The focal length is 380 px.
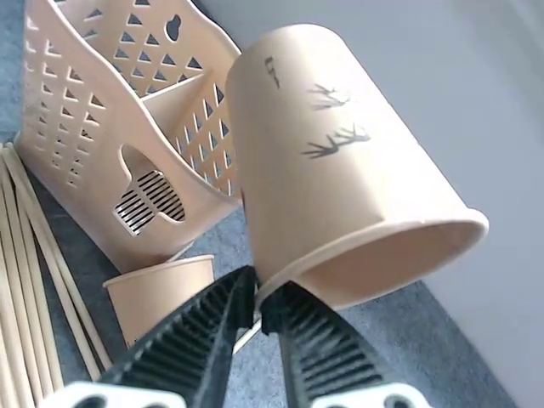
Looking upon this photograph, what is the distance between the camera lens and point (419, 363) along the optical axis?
43.8 centimetres

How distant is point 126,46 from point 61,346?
0.649 feet

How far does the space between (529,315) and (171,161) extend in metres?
0.46

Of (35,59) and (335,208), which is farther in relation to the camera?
(35,59)

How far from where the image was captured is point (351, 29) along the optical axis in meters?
0.38

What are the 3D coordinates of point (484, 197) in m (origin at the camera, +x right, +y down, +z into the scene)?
(0.210, -0.007, 0.401)

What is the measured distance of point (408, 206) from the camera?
93mm

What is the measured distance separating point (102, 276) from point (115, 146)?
125 mm

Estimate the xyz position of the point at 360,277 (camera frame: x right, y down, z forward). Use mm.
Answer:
(31, 29, 152)

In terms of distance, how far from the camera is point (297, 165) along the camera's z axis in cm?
11.0

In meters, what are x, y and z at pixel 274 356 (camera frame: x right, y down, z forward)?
(-0.007, 0.132, 0.333)

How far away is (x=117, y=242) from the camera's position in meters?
0.27

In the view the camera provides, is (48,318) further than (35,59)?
Yes

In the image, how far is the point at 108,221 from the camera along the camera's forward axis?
0.837 feet

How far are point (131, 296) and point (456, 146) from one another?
330mm

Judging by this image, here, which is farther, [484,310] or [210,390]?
[484,310]

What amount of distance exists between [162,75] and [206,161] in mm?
64

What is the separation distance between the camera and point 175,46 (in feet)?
0.76

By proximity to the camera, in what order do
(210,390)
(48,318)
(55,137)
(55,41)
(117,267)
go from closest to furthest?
1. (210,390)
2. (55,41)
3. (55,137)
4. (48,318)
5. (117,267)

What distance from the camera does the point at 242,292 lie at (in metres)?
0.11

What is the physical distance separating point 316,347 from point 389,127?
2.60 inches

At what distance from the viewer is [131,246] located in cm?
26.0

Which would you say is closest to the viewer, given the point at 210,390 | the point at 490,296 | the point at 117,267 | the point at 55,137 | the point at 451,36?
the point at 210,390
